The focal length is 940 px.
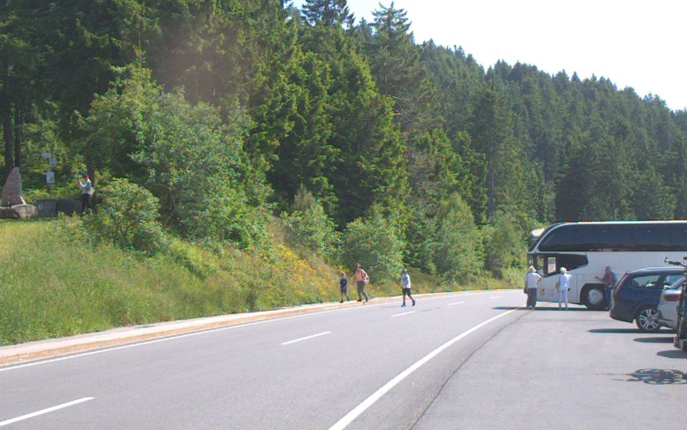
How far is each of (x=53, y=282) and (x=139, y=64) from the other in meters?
17.9

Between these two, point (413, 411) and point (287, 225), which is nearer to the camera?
point (413, 411)

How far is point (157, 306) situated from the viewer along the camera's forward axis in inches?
1120

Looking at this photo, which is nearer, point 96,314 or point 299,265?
point 96,314

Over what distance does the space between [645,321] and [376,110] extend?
4617cm

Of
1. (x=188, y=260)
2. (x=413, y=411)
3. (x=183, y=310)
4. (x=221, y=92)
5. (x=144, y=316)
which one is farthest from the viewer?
(x=221, y=92)

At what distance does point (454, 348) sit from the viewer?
57.1ft

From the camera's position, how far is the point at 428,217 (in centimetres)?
7555

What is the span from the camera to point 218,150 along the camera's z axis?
37898mm

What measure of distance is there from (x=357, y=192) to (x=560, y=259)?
28475 millimetres

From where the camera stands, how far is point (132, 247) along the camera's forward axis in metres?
32.2

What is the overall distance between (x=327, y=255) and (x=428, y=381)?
47219 millimetres

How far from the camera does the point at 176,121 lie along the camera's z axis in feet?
120

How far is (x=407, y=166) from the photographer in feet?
257

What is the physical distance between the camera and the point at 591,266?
37.7m

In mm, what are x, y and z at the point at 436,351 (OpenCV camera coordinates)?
(1683, 2351, 16863)

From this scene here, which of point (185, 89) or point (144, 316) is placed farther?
point (185, 89)

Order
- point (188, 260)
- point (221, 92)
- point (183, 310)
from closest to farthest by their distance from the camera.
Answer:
point (183, 310)
point (188, 260)
point (221, 92)

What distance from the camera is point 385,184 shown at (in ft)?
215

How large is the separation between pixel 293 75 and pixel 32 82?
18.9 meters

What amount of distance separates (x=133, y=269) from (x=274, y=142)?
90.4ft

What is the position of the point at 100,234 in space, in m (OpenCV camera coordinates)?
(-8.33, 0.63, 32.37)

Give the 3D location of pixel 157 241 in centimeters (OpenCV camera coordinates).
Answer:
(-648, 87, 3293)
